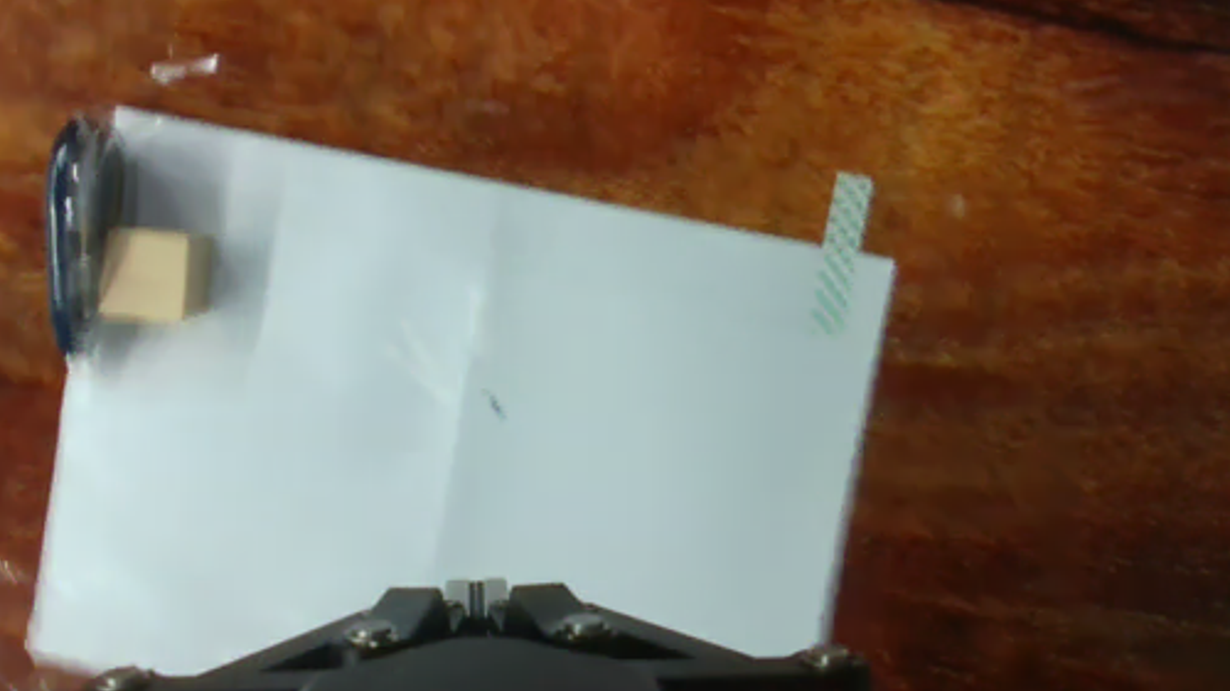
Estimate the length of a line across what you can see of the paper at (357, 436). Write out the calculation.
Physical size ≈ 29.2 cm
Endpoints: (67, 382), (841, 528)
Apparent size = √((841 − 67)² + (528 − 382)²) = 788 px
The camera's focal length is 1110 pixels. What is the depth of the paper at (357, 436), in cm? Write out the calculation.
Depth = focal length × physical size / apparent size = 1110 × 29.2 / 788 = 41.1 cm
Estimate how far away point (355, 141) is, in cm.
40.4
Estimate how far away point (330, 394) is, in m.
0.412
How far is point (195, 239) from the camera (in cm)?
38.9
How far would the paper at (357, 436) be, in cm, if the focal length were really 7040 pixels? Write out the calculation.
Depth = focal length × physical size / apparent size = 7040 × 29.2 / 788 = 260.9 cm
